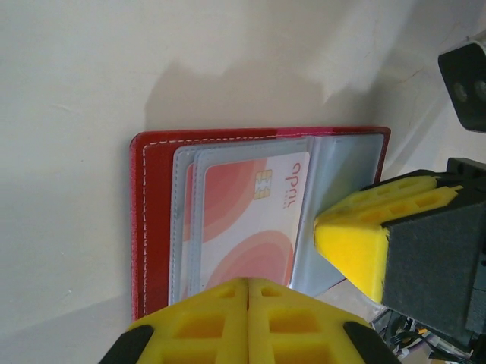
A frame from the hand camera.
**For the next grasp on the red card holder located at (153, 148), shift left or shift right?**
left

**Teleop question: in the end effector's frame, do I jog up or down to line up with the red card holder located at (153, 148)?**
up

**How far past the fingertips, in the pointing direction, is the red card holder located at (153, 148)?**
approx. 1.2 cm

